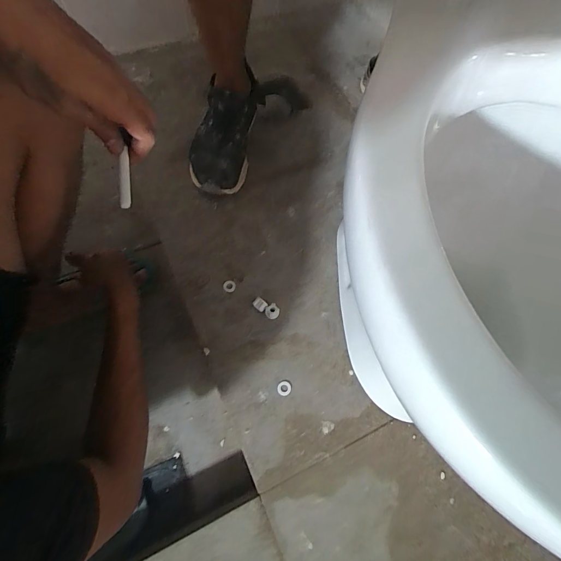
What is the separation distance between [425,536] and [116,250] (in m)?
0.71

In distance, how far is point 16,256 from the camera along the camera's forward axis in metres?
0.41

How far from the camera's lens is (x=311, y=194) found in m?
0.67

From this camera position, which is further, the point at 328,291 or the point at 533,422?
the point at 328,291

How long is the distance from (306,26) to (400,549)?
1120 mm

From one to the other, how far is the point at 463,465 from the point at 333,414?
0.32m

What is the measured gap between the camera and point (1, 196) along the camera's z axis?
14.28 inches

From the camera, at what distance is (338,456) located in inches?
19.12

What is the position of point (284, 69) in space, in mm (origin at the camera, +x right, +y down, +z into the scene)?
(9, -517, 818)

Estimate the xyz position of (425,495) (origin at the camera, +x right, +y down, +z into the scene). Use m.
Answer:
(0.203, 0.299, 0.465)

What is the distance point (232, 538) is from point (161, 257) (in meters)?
0.48

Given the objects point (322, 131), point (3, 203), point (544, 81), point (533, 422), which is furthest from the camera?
point (322, 131)

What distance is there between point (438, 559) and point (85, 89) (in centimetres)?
64.9

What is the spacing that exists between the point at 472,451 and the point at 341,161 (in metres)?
0.62

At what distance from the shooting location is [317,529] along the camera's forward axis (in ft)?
1.49

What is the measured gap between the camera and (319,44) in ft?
2.83

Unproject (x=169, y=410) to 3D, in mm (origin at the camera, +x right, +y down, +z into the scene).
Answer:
(-194, 228, 586)

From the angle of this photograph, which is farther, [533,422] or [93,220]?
[93,220]

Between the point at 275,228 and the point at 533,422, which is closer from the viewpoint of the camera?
the point at 533,422

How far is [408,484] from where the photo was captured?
0.47 meters

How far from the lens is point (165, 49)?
82.2 centimetres

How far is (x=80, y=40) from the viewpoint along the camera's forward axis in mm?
246

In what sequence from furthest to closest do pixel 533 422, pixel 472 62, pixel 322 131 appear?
pixel 322 131
pixel 472 62
pixel 533 422
